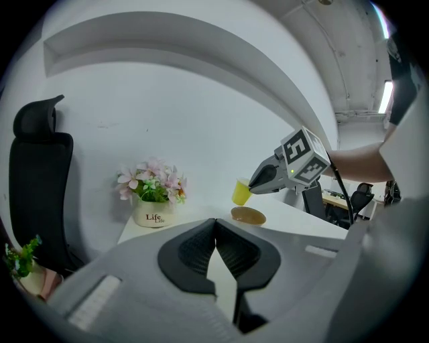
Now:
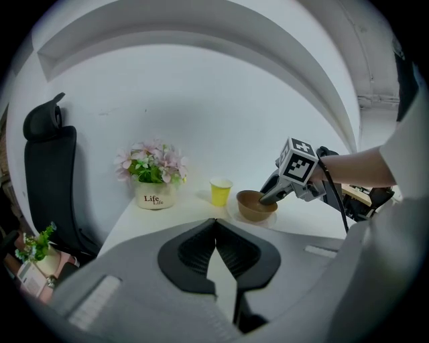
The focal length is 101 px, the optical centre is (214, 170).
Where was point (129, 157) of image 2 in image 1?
[134, 176]
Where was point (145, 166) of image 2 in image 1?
[153, 187]
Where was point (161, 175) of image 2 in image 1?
[166, 195]
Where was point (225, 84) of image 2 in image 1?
[220, 111]
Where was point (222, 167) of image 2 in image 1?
[215, 186]
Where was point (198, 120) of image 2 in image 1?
[196, 143]
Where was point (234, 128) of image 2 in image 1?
[226, 151]
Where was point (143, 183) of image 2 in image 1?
[145, 202]
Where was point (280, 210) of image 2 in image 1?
[268, 222]
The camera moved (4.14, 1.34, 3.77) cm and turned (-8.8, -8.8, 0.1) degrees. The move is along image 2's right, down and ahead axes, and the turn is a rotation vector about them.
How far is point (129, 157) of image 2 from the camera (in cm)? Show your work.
In image 1: (134, 176)
Lens distortion: too large to triangulate
Depth by eye: about 19.7 cm
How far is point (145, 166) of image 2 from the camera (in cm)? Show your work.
In image 1: (153, 187)
Lens distortion: too large to triangulate
Depth by eye: about 19.0 cm
